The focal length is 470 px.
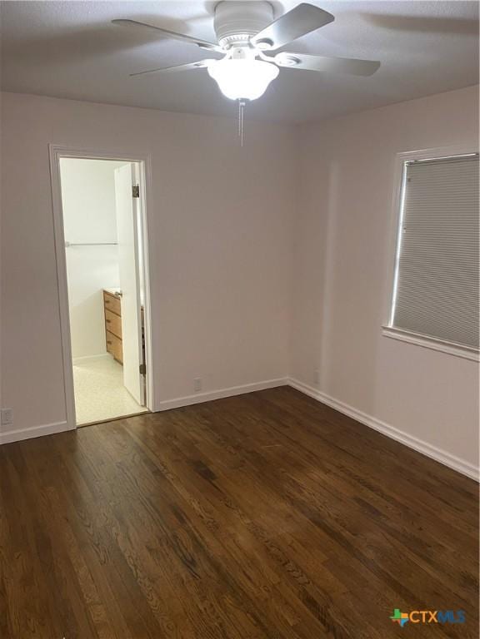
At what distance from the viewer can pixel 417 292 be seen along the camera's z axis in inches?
131

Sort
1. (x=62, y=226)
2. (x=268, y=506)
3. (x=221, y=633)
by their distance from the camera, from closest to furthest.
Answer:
(x=221, y=633)
(x=268, y=506)
(x=62, y=226)

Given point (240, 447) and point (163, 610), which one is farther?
point (240, 447)

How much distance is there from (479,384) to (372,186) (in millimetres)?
1637

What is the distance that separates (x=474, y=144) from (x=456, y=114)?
25 cm

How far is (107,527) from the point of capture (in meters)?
2.56

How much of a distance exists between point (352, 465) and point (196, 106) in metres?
2.80

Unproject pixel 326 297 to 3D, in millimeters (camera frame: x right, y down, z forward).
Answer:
(768, -197, 4168)

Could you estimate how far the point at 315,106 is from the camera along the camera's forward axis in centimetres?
341

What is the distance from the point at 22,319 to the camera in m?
3.37

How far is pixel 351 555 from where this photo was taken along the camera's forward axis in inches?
93.5

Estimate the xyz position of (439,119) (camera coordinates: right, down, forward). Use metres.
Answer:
(1.30, -1.30, 3.04)

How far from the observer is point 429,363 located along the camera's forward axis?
3.28m

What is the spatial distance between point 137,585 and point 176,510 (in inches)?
22.3

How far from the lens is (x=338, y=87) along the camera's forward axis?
2879mm

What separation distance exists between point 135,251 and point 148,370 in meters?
1.02

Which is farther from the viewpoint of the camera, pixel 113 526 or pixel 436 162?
pixel 436 162

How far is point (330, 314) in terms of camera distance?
4.14 m

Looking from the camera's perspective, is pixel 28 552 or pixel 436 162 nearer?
pixel 28 552

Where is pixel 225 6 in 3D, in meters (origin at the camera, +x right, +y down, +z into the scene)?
(-0.05, -1.17, 1.74)

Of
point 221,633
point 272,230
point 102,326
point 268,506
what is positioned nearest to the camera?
point 221,633

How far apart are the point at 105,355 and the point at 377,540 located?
13.3 ft

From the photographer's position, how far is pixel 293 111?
359cm
